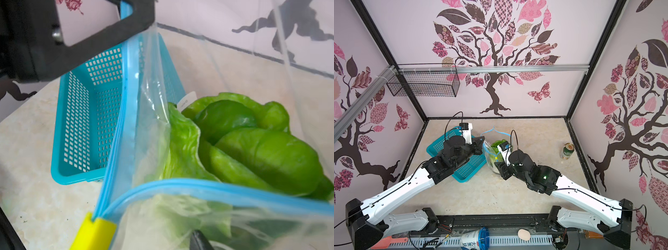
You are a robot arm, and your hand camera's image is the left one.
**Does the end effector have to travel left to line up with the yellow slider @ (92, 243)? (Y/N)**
Y

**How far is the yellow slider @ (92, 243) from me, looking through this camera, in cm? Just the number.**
7.2

